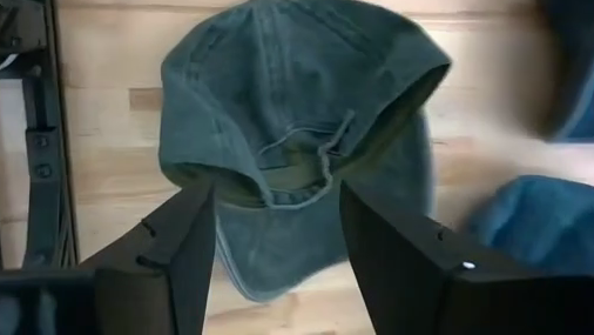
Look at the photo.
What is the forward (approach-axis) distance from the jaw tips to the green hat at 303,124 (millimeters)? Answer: 166 mm.
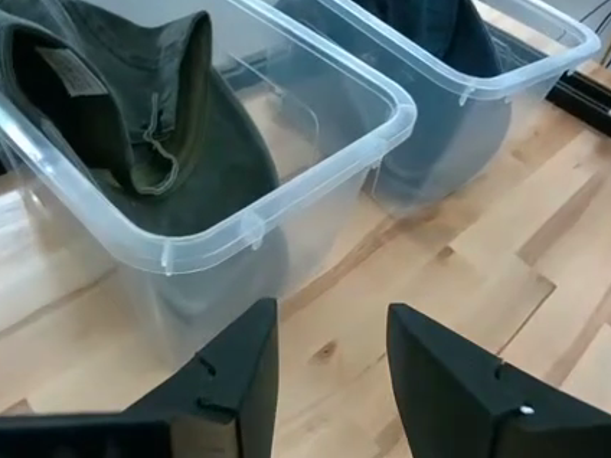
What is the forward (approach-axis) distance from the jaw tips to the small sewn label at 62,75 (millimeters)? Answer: 143 mm.
